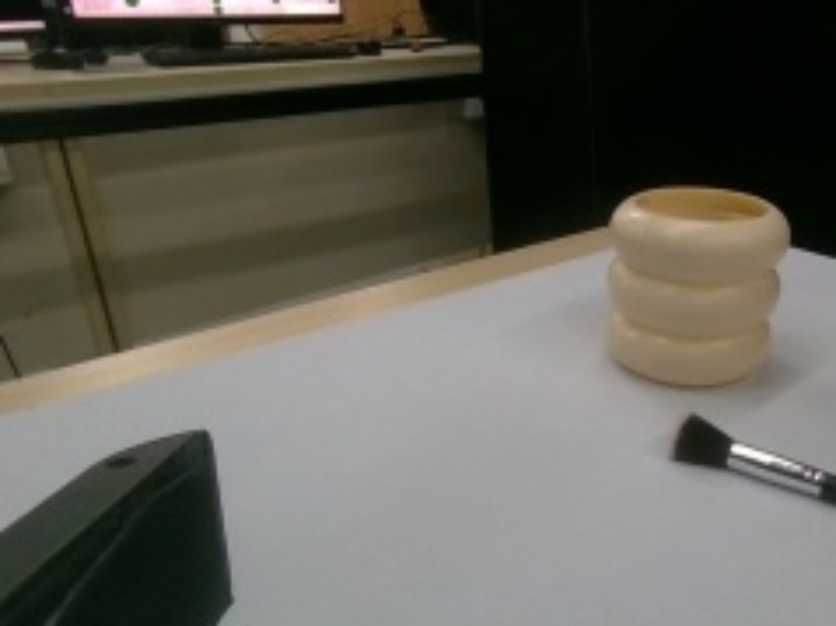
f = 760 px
Checking the black makeup brush against the cream ribbed holder, the one with less depth is the black makeup brush.
To fit around the cream ribbed holder, the fingers should spread 95 millimetres.
